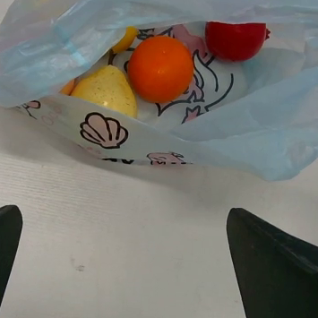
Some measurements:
The gap between the jaw tips and the red fruit at (234, 38) is about 33 cm.
The straight-line distance between the gripper tips and the lemon at (107, 91) is 23 cm.
Measured against the claw, the orange ball at (160, 67) lies right.
